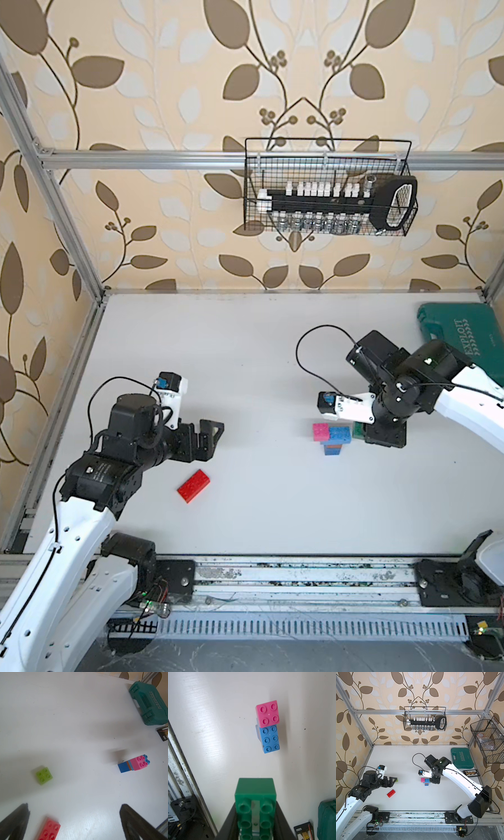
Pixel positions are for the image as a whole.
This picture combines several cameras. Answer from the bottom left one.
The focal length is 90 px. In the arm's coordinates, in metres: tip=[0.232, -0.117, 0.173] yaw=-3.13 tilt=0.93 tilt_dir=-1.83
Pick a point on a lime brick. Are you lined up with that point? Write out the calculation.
Lime brick: pixel (44, 775)
Where the gripper would land if lowered straight down: (52, 803)
Error right in the image: about -0.029 m
Error up in the image: about 0.058 m
Image right, in the arm's axes = (cos(yaw), sin(yaw)) = (cos(-3.13), sin(-3.13)) = (-1.000, -0.012)
Image up, in the arm's axes = (-sin(yaw), cos(yaw)) = (0.012, -1.000)
Move = error right * image right + error up * image up = -0.029 * (-1.000, -0.012) + 0.058 * (0.012, -1.000) = (0.030, -0.058) m
New position = tip + move = (0.232, -0.117) + (0.030, -0.058) = (0.262, -0.175) m
Length of the move = sqrt(0.030^2 + (-0.058)^2) = 0.065 m
Lined up (within 0.02 m)? 0.065 >= 0.02, so no
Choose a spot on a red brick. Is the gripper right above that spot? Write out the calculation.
Red brick: pixel (49, 829)
Where the gripper would land if lowered straight down: (52, 803)
Error right in the image: about -0.006 m
Error up in the image: about -0.047 m
Image right, in the arm's axes = (cos(yaw), sin(yaw)) = (cos(-3.13), sin(-3.13)) = (-1.000, -0.012)
Image up, in the arm's axes = (-sin(yaw), cos(yaw)) = (0.012, -1.000)
Move = error right * image right + error up * image up = -0.006 * (-1.000, -0.012) + (-0.047) * (0.012, -1.000) = (0.005, 0.047) m
New position = tip + move = (0.232, -0.117) + (0.005, 0.047) = (0.237, -0.070) m
Length of the move = sqrt(0.005^2 + 0.047^2) = 0.047 m
Lined up (within 0.02 m)? 0.047 >= 0.02, so no
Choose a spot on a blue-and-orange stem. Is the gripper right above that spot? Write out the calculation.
Blue-and-orange stem: pixel (124, 766)
Where the gripper would land if lowered straight down: (52, 803)
Error right in the image: about 0.225 m
Error up in the image: about 0.103 m
Image right, in the arm's axes = (cos(yaw), sin(yaw)) = (cos(-3.13), sin(-3.13)) = (-1.000, -0.012)
Image up, in the arm's axes = (-sin(yaw), cos(yaw)) = (0.012, -1.000)
Move = error right * image right + error up * image up = 0.225 * (-1.000, -0.012) + 0.103 * (0.012, -1.000) = (-0.224, -0.106) m
New position = tip + move = (0.232, -0.117) + (-0.224, -0.106) = (0.008, -0.223) m
Length of the move = sqrt((-0.224)^2 + (-0.106)^2) = 0.248 m
Lined up (within 0.02 m)? 0.248 >= 0.02, so no
